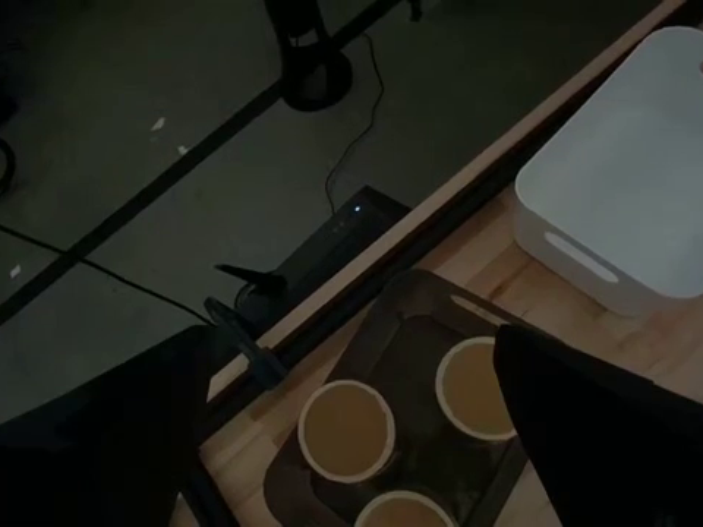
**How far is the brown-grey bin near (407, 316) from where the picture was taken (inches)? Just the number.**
16.3

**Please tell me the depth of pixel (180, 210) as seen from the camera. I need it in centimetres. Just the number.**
153.0

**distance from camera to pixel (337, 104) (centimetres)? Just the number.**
158.4

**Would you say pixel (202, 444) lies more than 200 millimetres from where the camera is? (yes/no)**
Yes

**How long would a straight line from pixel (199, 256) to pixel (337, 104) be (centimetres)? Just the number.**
67.7

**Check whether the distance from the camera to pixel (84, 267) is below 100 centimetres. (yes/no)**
No

